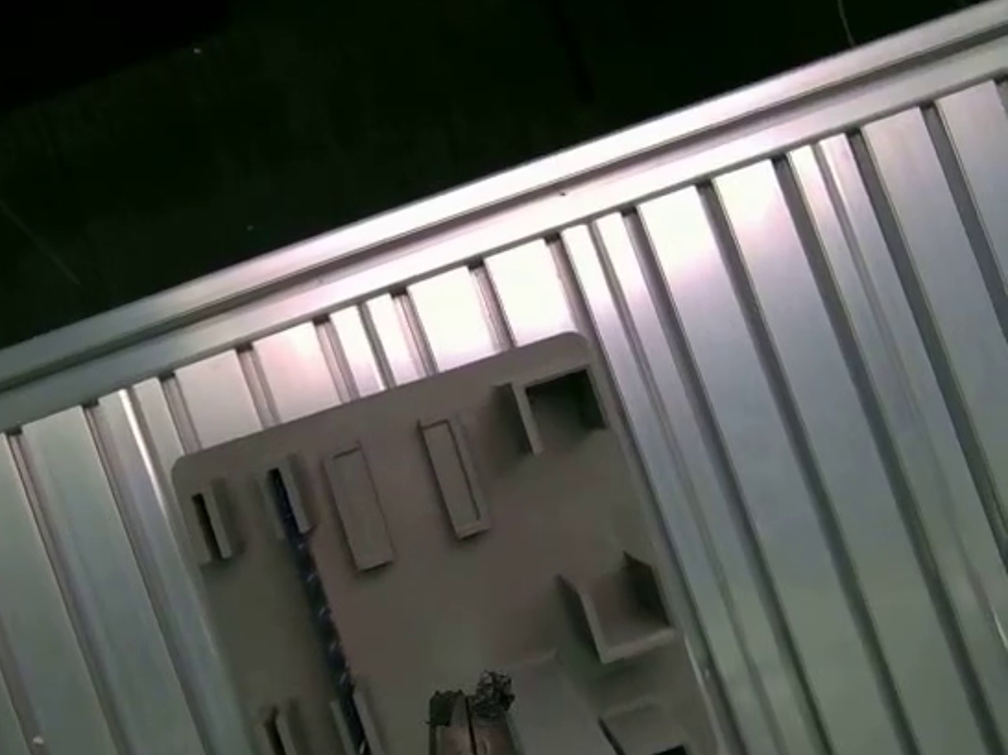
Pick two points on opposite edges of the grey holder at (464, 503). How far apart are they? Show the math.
True size ≈ 20.5 cm
Opposite edges: (236, 680), (652, 550)
Apparent size = √((652 − 236)² + (680 − 550)²) = 436 px
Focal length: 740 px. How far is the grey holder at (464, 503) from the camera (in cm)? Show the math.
Distance = focal length × true size / apparent size = 740 × 20.5 / 436 = 34.8 cm
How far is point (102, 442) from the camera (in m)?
0.354
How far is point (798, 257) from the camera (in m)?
0.357
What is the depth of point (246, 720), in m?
0.345
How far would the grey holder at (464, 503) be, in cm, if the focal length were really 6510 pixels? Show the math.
Distance = focal length × true size / apparent size = 6510 × 20.5 / 436 = 306.1 cm
